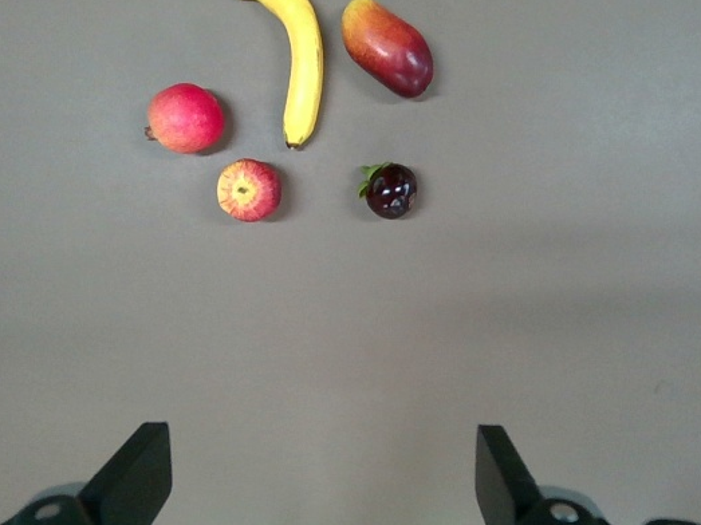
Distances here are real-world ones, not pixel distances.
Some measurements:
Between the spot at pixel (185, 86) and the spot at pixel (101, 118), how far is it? My estimate is 137 mm.
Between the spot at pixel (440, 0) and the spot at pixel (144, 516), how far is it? My estimate is 584 mm.
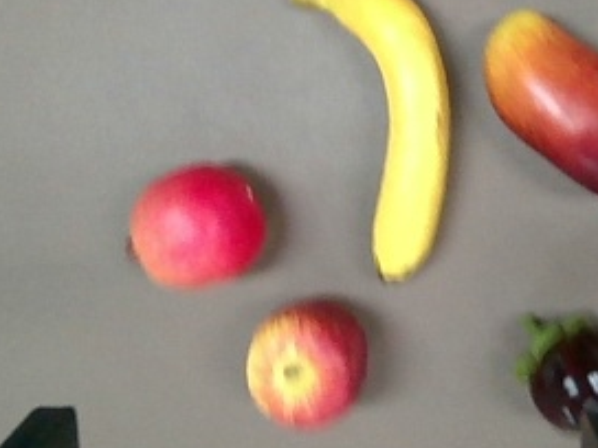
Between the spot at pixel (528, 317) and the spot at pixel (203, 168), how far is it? My estimate is 216 mm.
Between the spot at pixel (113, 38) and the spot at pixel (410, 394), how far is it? My estimate is 302 mm.
